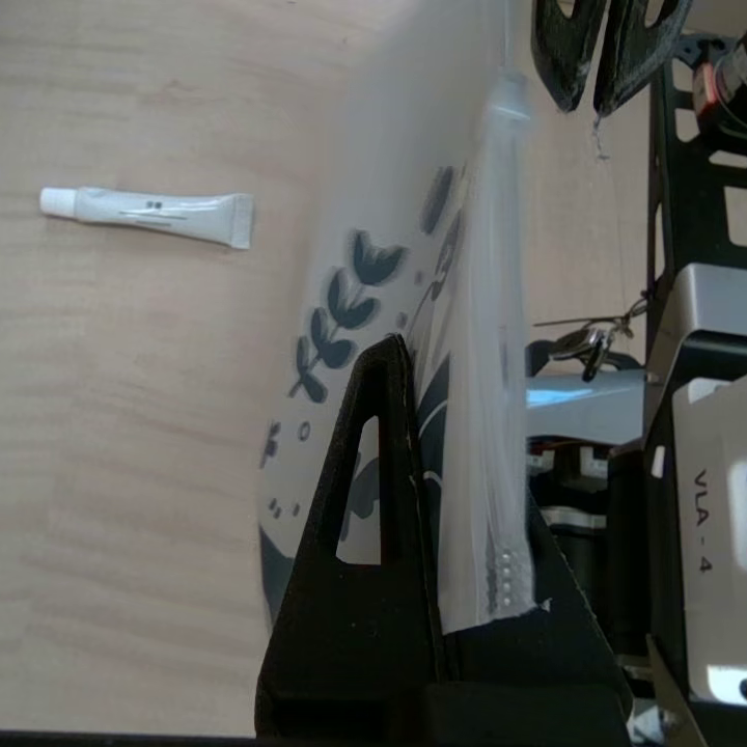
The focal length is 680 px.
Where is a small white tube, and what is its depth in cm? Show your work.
Pixel: (211, 219)
Edges: (41, 196), (251, 222)
Span in pixels = sqrt((251 - 41)^2 + (222 - 196)^2) = 212 px
True span: about 7.5 cm
Distance = focal length * true span / span in pixels = 680 * 7.5 / 212 = 24.1 cm
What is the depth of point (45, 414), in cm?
22.3
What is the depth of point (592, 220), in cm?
118.9
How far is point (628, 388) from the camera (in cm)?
81.7
